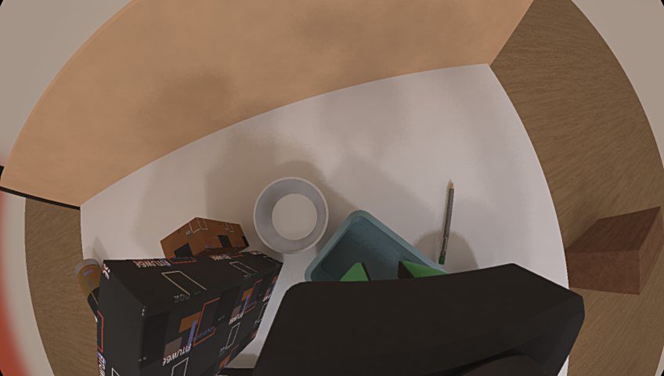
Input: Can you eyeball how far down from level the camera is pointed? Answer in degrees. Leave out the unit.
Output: 77
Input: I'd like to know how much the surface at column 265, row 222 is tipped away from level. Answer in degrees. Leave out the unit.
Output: 58
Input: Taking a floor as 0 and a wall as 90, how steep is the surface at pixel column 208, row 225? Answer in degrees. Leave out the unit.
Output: 90
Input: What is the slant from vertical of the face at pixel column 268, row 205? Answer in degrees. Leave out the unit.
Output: 35
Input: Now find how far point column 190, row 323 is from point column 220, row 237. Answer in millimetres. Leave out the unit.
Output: 129
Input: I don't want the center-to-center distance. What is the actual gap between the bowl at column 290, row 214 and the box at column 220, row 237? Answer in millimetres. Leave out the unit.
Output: 28
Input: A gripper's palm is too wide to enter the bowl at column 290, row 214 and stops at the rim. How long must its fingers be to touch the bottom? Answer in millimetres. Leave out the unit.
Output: 23
